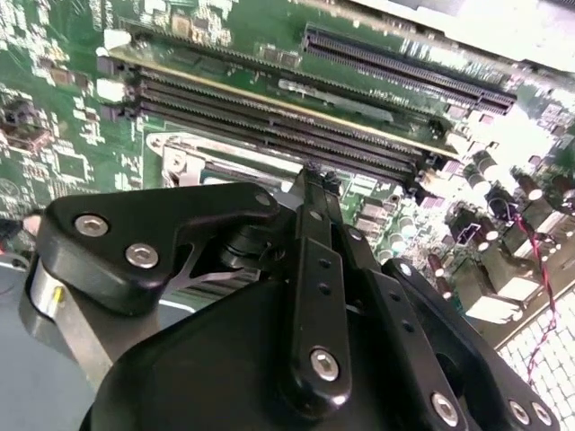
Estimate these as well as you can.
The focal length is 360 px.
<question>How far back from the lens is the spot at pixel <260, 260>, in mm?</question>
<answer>Roughly 109 mm.</answer>
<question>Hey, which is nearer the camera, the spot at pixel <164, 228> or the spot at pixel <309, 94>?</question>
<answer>The spot at pixel <164, 228> is closer to the camera.</answer>
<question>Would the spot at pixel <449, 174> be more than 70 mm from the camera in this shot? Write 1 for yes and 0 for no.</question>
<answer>1</answer>
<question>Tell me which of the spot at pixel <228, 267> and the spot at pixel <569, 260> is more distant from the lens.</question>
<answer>The spot at pixel <569, 260>.</answer>
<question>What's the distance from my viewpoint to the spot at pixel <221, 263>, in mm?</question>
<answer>Roughly 106 mm from the viewpoint.</answer>
